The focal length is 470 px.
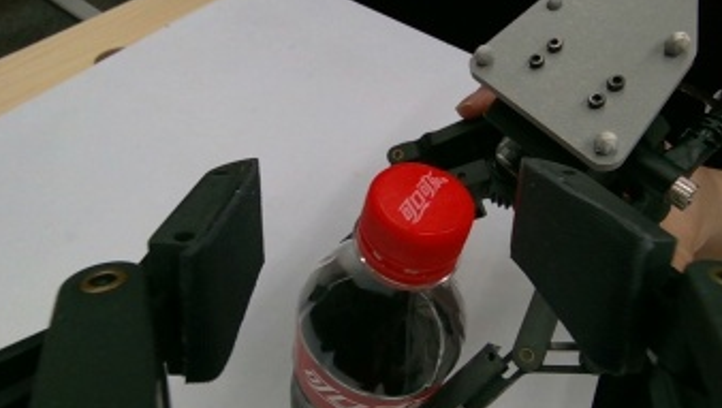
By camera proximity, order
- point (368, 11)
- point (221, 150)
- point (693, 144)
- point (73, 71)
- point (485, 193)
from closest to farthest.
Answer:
point (693, 144)
point (485, 193)
point (221, 150)
point (73, 71)
point (368, 11)

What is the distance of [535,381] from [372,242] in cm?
23.9

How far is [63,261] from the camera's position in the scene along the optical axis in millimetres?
309

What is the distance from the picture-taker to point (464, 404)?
0.168 meters

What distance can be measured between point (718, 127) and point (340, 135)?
12.45 inches

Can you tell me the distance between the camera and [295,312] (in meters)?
0.313

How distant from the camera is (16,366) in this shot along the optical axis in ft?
0.209

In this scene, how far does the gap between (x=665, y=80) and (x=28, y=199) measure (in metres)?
0.384

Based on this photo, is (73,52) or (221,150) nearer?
(221,150)

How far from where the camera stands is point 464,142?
200 mm

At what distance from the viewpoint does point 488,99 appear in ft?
0.621

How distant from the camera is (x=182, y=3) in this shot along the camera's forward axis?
20.18 inches

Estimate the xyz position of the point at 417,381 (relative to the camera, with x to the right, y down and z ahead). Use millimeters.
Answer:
(18, 57, 152)

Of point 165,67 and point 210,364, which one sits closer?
point 210,364

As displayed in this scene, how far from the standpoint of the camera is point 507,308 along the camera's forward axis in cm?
34.0

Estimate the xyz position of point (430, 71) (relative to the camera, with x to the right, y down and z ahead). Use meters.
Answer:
(0.075, -0.144, 0.498)

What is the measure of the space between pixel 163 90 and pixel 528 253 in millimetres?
401

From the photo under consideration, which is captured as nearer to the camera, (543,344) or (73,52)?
(543,344)

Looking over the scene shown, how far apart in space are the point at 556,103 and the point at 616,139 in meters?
0.019

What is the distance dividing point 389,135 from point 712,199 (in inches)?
9.97

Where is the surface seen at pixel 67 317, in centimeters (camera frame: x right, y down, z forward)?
(-3.9, 1.5, 6.1)

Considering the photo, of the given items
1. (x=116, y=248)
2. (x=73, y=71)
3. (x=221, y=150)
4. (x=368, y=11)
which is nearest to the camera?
(x=116, y=248)

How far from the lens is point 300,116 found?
426 millimetres
